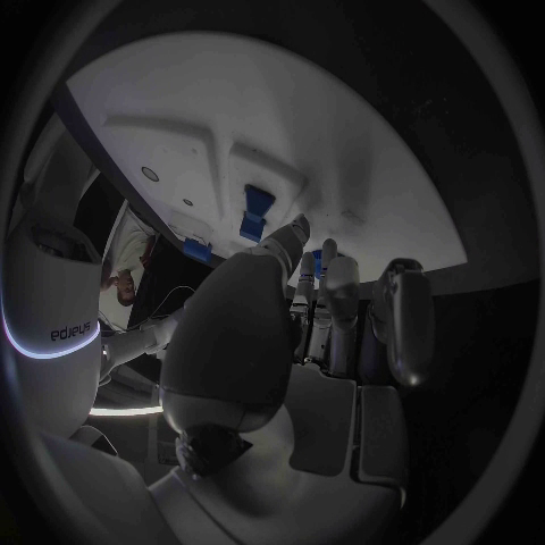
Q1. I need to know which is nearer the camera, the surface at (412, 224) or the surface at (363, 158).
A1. The surface at (363, 158)

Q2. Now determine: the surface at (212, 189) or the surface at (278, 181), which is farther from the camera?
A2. The surface at (212, 189)

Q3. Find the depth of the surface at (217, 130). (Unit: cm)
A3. Roughly 7.8 cm

